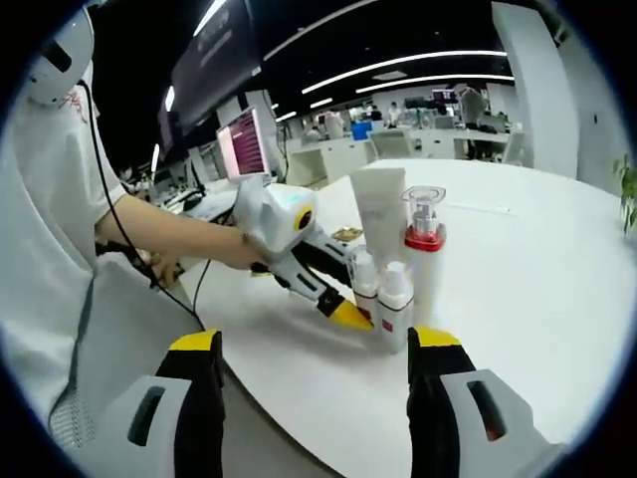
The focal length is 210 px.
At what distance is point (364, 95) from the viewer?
4.87 metres

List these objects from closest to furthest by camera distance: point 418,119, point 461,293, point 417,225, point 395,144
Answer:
1. point 417,225
2. point 461,293
3. point 395,144
4. point 418,119

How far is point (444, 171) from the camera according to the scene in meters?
0.73

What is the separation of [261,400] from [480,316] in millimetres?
295

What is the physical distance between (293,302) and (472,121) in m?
4.30

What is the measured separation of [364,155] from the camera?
99.79 inches

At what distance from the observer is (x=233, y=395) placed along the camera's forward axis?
0.687 feet

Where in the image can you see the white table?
[537, 259]

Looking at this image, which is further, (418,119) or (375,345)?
(418,119)

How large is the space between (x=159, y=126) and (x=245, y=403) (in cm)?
186.8

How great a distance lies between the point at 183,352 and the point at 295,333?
0.22 metres

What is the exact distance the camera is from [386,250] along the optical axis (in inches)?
8.29

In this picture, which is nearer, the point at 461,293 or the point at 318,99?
the point at 461,293

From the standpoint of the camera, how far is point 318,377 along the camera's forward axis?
208mm

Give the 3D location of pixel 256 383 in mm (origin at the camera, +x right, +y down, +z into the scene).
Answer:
(-74, 181, 213)

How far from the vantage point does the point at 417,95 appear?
13.658 feet

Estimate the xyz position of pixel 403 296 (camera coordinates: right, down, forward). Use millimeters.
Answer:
(77, 49, 169)

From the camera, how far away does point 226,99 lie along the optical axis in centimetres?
49.8
